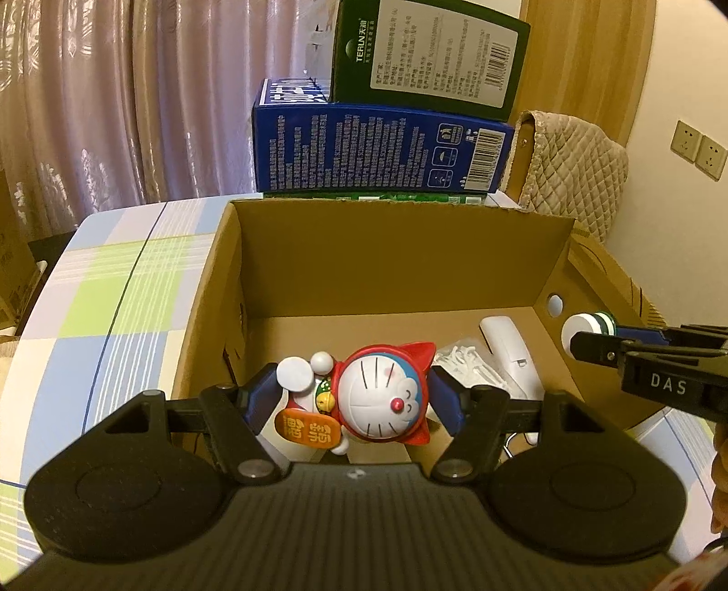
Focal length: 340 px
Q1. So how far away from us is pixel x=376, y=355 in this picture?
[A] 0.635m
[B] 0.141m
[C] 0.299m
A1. [B] 0.141m

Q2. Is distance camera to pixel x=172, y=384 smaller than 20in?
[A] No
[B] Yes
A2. [B] Yes

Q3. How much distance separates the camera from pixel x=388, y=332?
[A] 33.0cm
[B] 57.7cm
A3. [A] 33.0cm

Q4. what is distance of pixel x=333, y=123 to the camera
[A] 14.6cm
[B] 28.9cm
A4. [B] 28.9cm

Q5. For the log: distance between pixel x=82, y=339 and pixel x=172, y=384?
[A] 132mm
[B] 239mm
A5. [A] 132mm

